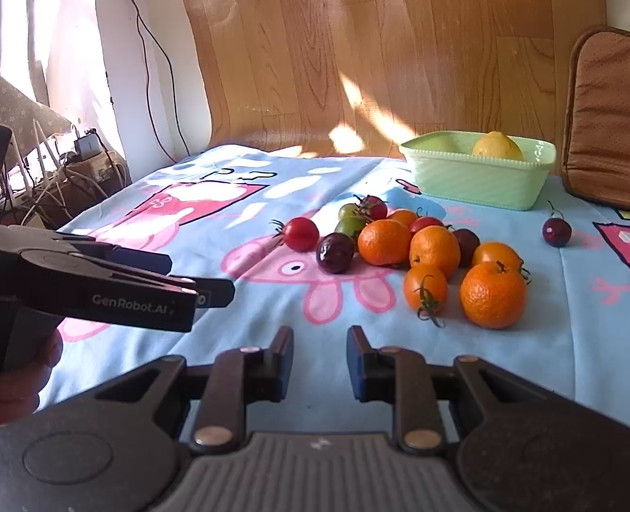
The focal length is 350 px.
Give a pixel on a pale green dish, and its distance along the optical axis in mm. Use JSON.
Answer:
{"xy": [478, 181], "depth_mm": 317}

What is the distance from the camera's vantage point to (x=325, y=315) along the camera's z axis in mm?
221

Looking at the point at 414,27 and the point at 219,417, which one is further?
the point at 414,27

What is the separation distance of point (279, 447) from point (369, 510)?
0.066ft

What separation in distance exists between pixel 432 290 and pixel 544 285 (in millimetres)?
91

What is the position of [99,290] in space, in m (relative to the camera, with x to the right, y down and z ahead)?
(-0.090, 0.015, 0.128)

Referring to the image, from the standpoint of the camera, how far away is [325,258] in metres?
0.256

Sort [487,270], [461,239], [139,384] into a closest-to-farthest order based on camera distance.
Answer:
[139,384], [487,270], [461,239]

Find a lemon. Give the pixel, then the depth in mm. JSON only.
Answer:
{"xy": [497, 145], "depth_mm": 356}

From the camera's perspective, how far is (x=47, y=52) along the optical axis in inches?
26.36

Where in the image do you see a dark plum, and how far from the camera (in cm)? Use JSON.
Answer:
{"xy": [334, 252], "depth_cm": 25.4}

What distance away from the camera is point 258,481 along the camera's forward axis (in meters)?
0.047

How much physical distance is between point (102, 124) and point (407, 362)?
868 millimetres

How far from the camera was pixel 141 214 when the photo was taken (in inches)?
17.53

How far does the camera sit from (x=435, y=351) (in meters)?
0.180

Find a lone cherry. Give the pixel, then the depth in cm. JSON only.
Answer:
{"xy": [557, 232], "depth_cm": 23.7}

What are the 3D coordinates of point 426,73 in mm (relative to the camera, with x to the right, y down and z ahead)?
(168, -276, 466)

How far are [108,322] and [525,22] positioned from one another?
553 mm

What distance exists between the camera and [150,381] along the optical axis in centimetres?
7.7

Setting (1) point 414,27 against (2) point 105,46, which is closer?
(1) point 414,27

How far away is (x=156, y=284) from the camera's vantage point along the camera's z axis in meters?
0.150
